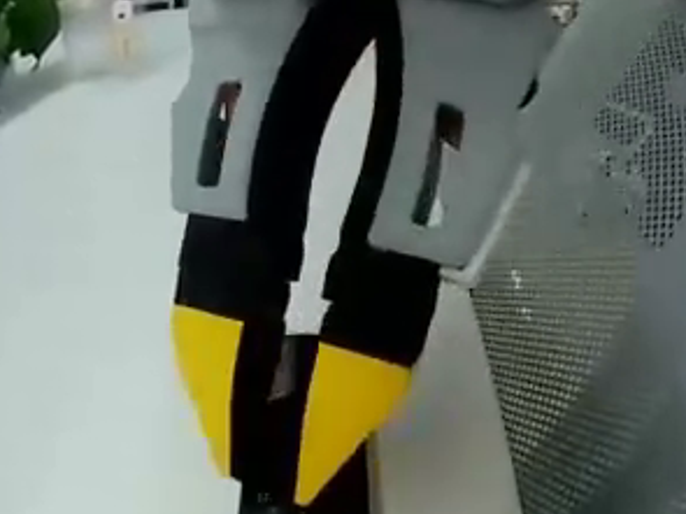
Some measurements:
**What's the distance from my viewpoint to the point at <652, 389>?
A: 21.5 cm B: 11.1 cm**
A

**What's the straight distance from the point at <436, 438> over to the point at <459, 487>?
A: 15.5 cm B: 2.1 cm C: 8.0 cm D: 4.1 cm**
B

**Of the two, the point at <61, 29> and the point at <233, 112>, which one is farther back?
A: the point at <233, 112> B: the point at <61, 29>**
B

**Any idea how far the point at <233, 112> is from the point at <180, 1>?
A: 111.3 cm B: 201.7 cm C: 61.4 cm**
B

